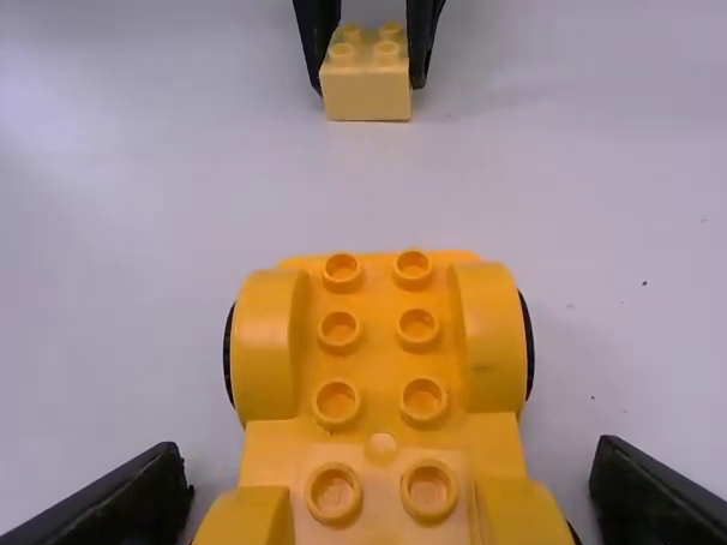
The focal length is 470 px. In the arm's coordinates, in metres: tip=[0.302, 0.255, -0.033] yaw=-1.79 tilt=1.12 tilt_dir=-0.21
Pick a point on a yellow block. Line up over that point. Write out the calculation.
Yellow block: at (364, 71)
Where the gripper would land: (388, 466)
Gap right in the picture ~ -0.008 m
Gap up in the picture ~ 0.134 m
Picture right, in the arm's axes = (cos(yaw), sin(yaw)) = (cos(-1.79), sin(-1.79)) = (-0.217, -0.976)
Picture up, in the arm's axes = (-sin(yaw), cos(yaw)) = (0.976, -0.217)
Move = gap right * picture right + gap up * picture up = -0.008 * (-0.217, -0.976) + 0.134 * (0.976, -0.217) = (0.133, -0.021) m
Goal = tip + move = (0.302, 0.255) + (0.133, -0.021) = (0.435, 0.234) m
Distance to move = sqrt(0.133**2 + (-0.021)**2) = 0.135 m
Already lined up (within 0.02 m)? 0.135 >= 0.02, so no
